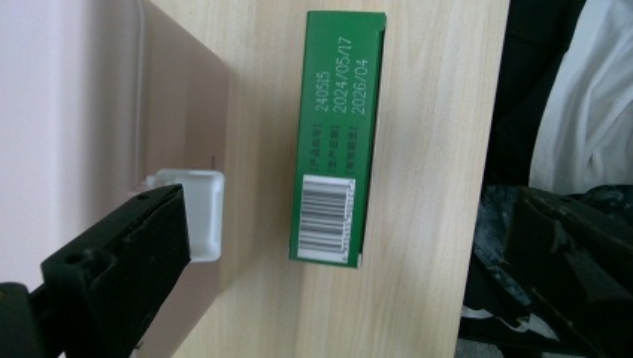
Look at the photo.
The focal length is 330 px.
**which one is more distant the green carton at (339, 142) or point (457, 111)**
point (457, 111)

**Is it point (396, 217) or the pink case at (76, 112) that's farther from the camera?**
point (396, 217)

**Depth of point (141, 109) from the viewer (mm)?**
about 142 millimeters

**Point (48, 218) is less than 70 millimeters from camera, true?**
no

**So how far away from us is point (368, 130) in this picture (mm)?**
about 116 millimeters

**Which has the larger distance to the camera, point (251, 257) or point (533, 196)?**
point (251, 257)

